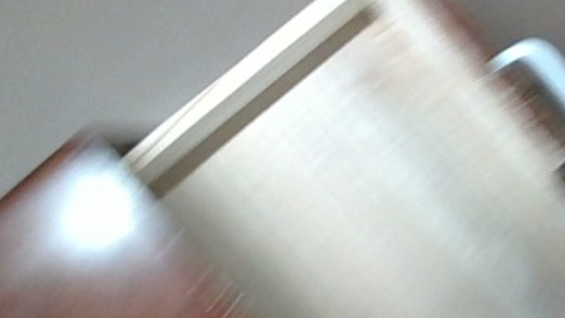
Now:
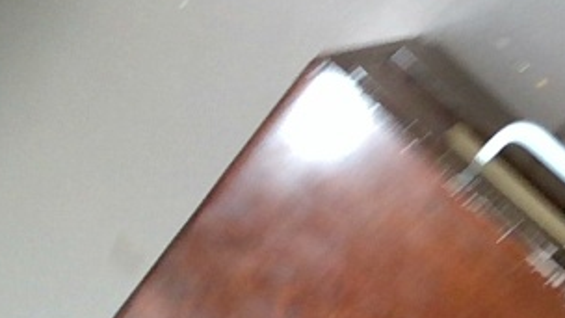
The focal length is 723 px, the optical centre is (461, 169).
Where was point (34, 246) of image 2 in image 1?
out of view
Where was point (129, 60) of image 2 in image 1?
out of view
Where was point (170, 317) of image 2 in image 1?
out of view
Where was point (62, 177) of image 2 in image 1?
out of view
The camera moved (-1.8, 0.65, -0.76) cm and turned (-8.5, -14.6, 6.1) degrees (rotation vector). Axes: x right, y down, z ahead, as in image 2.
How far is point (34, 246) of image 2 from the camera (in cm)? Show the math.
Match in image 1: out of view, so can't triangulate
Depth by eye: about 64.1 cm
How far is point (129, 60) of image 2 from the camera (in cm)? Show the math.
Match in image 1: out of view, so can't triangulate
Depth by eye: about 58.6 cm
